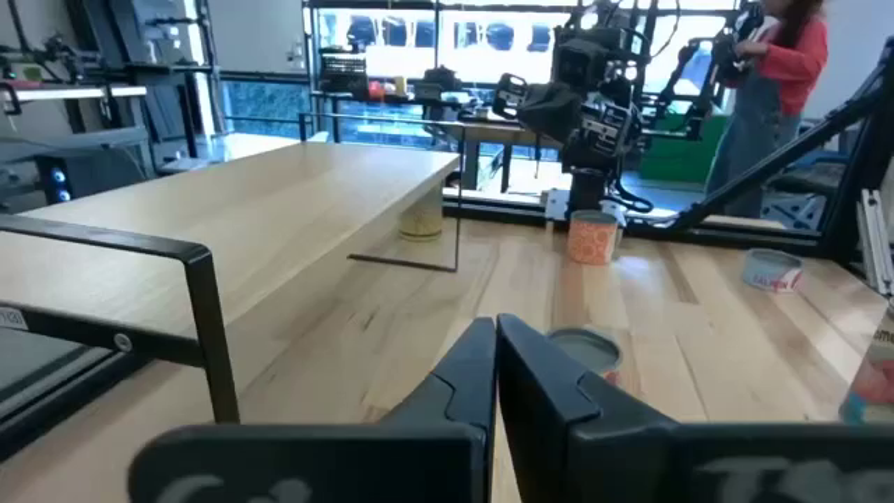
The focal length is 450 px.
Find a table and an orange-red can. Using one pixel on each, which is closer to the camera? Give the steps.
Table: at (301, 203), depth ~ 31.2 cm
Orange-red can: at (594, 238), depth ~ 59.8 cm
Comparison: 31.2 < 59.8
Answer: table
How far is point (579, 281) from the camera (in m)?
0.561
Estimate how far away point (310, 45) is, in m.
3.707
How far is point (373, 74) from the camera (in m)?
3.726
